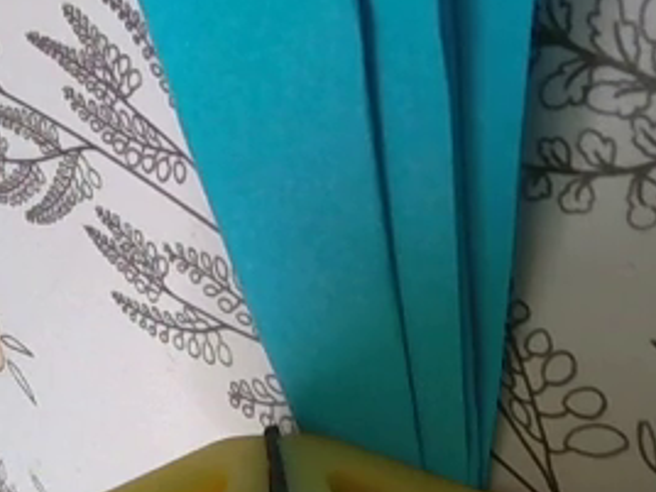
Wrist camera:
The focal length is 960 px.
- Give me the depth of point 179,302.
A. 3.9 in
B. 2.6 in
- A
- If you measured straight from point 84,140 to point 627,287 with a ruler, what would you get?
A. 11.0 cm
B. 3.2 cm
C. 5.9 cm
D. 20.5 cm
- C
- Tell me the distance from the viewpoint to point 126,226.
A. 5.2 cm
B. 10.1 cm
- B
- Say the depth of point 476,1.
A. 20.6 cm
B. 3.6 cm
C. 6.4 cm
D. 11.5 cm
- C
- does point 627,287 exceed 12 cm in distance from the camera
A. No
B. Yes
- A
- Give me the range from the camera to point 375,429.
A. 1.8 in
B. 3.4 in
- B
